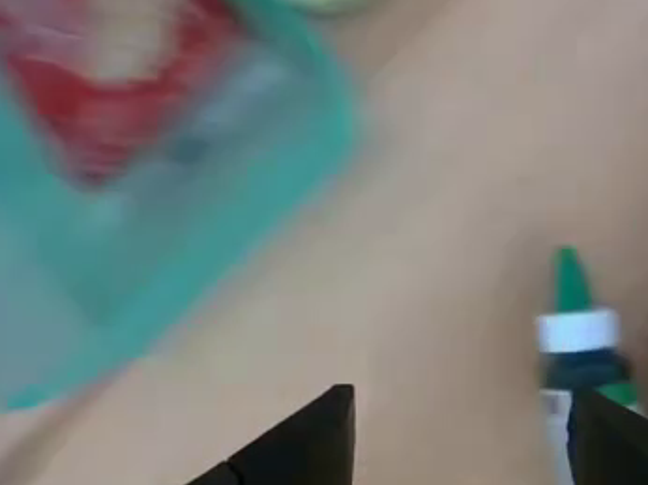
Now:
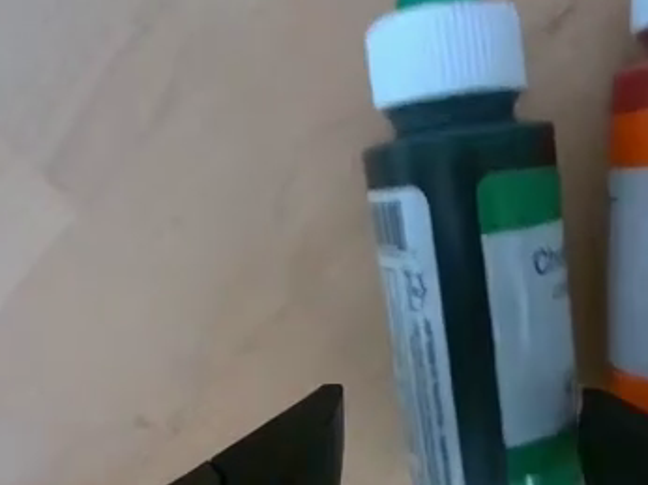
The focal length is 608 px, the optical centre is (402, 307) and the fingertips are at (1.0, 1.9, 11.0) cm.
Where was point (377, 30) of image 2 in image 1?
[544, 319]
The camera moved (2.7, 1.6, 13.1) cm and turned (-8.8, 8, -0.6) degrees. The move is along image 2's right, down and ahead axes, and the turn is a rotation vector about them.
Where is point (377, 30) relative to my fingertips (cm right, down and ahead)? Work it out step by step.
In image 1: (544, 319)
Lens distortion: small
Corrected for the turn = (544, 319) rotated by (8.8, -8, 0.6) degrees = (458, 227)
Parallax in y = 227 − 30 = 197 px
Pixels from centre = 227 − 307 = -80 px
Depth = (focal length × move down − pixels from centre × move ahead) / parallax = (608 × 1.6 − (-80) × 13.1) / 197 = (972.8 − (-1048)) / 197 = 2020.8 / 197 = 10.3 cm
Right of the camera = (x − centre x) × depth / focal length = (377 − 402) × 10.3 / 608 = -0.4 cm
Down from the camera = (y − centre y) × depth / focal length = (30 − 307) × 10.3 / 608 = -4.7 cm
Offset = (right, down, depth) − fingertips = (-0.4, -4.7, 10.3) − (1.0, 1.9, 11.0) = (-1.4, -6.6, -0.7) cm
Between the fingers? no
